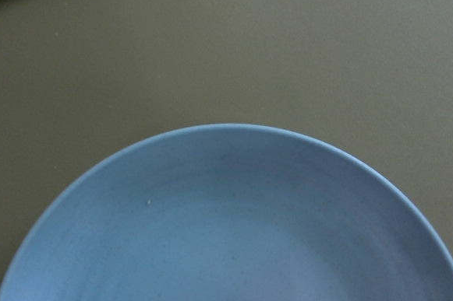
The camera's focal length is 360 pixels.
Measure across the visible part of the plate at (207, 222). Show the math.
True size ≈ 19.2 cm
Opposite edges: (28, 234), (437, 234)
Size in the image = 437 − 28 = 409 px
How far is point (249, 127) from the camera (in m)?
0.174
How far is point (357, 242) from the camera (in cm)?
18.6
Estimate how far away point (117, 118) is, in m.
0.207
